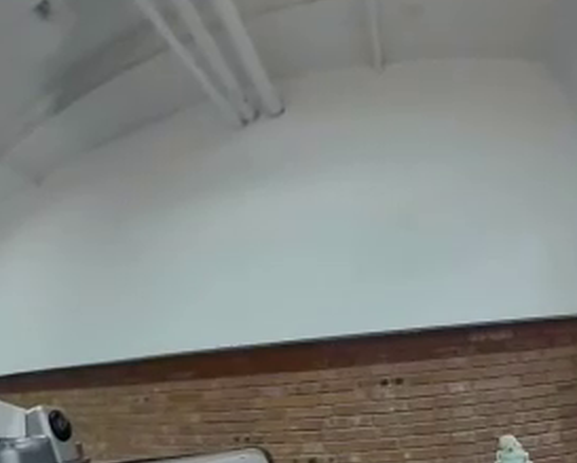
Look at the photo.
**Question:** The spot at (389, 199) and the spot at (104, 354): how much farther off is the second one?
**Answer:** I'd say 0.27 m.

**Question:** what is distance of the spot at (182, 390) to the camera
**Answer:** The depth is 1.74 m.

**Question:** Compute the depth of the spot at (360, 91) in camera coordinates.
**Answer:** 2.05 m or so.

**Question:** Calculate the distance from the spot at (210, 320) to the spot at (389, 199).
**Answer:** Approximately 1.13 m.

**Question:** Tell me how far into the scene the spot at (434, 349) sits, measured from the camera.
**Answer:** The camera is 1.34 m from the spot at (434, 349).

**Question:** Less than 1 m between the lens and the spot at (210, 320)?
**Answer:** No.

